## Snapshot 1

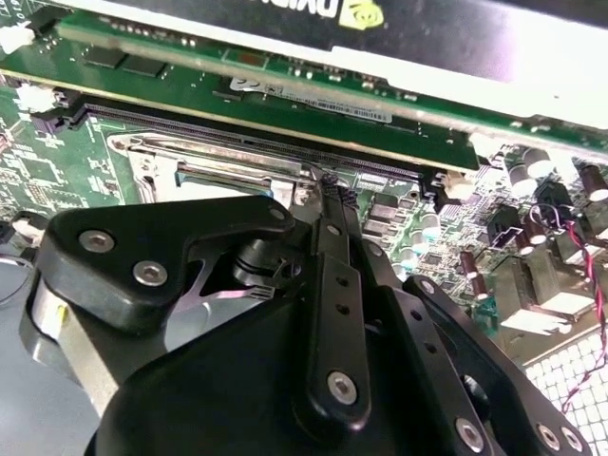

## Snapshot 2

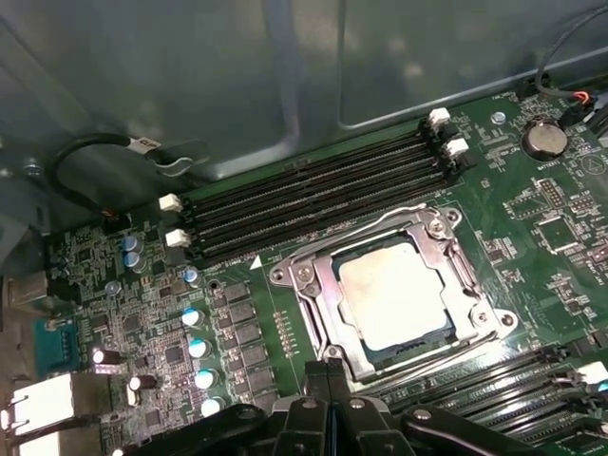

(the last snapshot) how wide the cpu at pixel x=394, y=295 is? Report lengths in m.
Somewhere near 0.049 metres.
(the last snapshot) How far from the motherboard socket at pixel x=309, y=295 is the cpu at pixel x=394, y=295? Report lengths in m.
Best guess: 0.040 metres.
